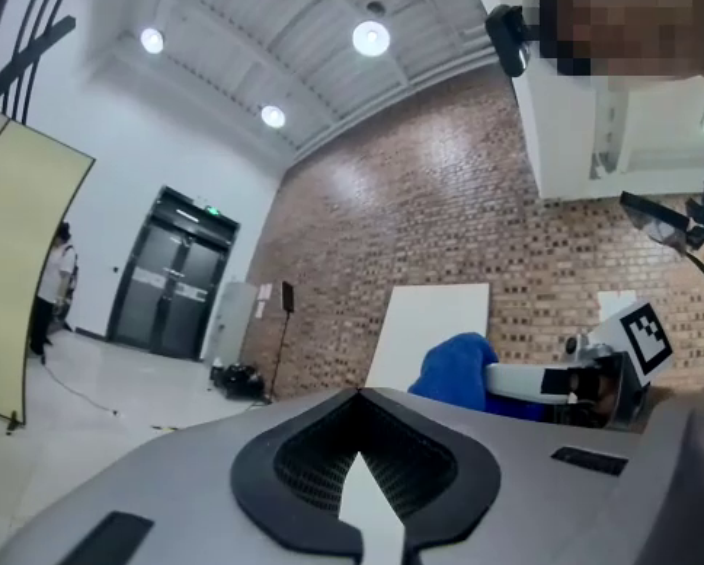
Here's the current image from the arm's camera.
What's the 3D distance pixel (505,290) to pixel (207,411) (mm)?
3299 millimeters

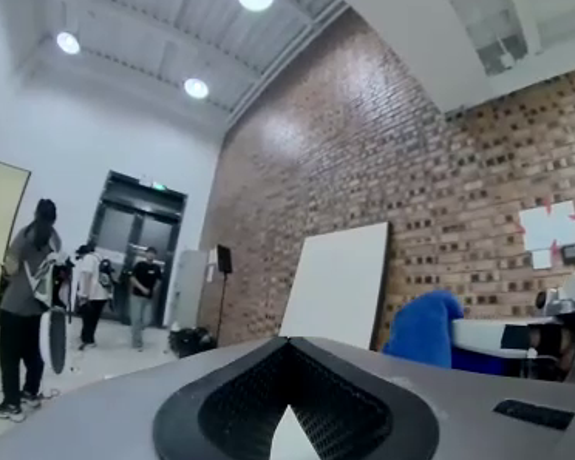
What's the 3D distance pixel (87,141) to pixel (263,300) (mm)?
5158 millimeters

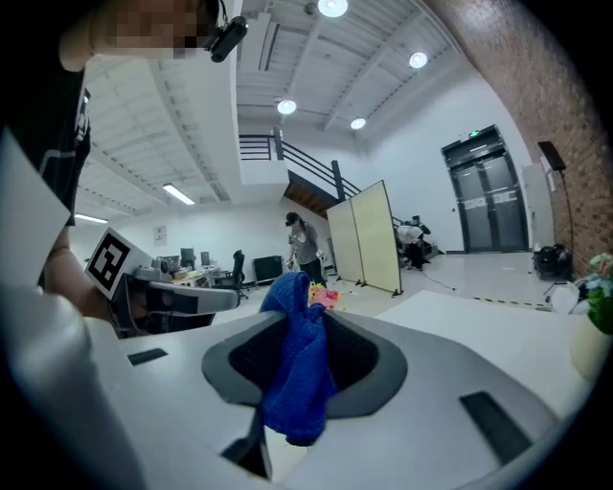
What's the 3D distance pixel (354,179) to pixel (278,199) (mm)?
3064 millimeters

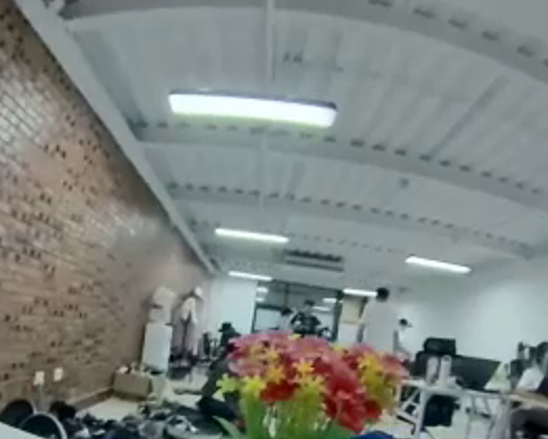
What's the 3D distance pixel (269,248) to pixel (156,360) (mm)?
2379 millimeters

